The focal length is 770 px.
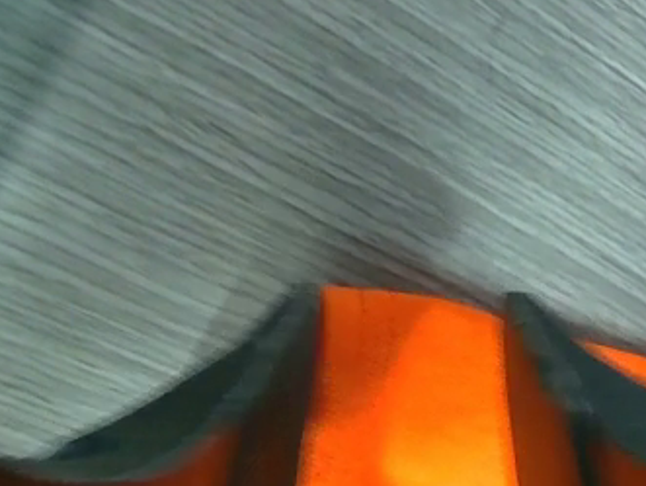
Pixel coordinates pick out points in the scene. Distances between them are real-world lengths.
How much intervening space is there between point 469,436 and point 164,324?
0.247 ft

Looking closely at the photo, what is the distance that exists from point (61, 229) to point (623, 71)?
121mm

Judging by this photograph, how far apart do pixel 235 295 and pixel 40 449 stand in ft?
0.172

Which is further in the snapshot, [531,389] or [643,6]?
[643,6]

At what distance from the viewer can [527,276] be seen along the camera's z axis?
17.3 cm

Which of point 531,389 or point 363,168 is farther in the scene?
point 363,168

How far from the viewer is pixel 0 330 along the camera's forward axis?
0.163 metres

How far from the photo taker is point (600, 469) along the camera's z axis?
0.218 ft

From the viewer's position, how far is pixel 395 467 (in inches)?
7.22

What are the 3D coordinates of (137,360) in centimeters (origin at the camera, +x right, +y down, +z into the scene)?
(-3.8, 2.4, 16.9)

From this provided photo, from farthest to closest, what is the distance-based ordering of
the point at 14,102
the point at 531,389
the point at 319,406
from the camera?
the point at 319,406 → the point at 14,102 → the point at 531,389

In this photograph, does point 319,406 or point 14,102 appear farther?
point 319,406

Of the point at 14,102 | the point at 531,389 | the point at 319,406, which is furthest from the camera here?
the point at 319,406

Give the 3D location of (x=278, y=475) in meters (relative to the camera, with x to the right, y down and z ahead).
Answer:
(-0.006, 0.031, 0.105)

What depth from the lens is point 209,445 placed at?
0.246 ft

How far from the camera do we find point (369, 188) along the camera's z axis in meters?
0.162

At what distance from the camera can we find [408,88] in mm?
156

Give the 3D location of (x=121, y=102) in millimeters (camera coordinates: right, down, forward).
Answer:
(-38, -27, 151)

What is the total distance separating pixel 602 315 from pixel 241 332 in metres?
0.085

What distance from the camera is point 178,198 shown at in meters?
0.158

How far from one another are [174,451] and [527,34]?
0.384 feet

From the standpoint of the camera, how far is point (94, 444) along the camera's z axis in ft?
0.256
